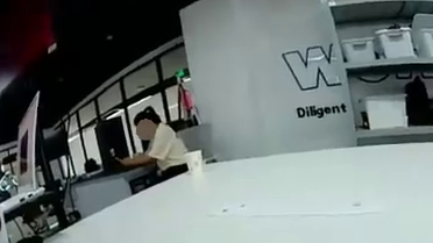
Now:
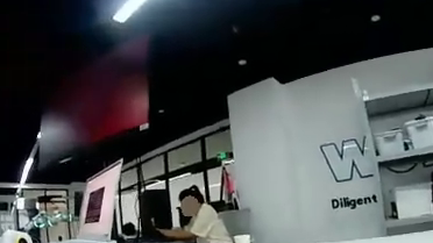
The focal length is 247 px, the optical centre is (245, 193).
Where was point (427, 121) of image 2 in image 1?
[402, 31]
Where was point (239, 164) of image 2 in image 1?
[196, 80]
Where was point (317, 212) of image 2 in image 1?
[281, 121]
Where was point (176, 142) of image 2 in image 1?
[129, 67]
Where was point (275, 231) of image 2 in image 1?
[237, 143]
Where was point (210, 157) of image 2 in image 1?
[167, 77]
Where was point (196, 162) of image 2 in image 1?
[153, 84]
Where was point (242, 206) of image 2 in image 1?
[202, 121]
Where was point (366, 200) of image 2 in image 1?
[334, 109]
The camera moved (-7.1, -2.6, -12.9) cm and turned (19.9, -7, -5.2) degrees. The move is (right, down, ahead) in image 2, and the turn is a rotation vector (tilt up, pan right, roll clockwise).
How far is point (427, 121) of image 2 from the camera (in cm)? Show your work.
In image 1: (402, 31)
Lens distortion: too large to triangulate
Estimated depth ≈ 156.2 cm
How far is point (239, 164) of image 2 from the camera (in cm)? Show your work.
In image 1: (196, 80)
Lens distortion: too large to triangulate
Estimated depth ≈ 304.4 cm
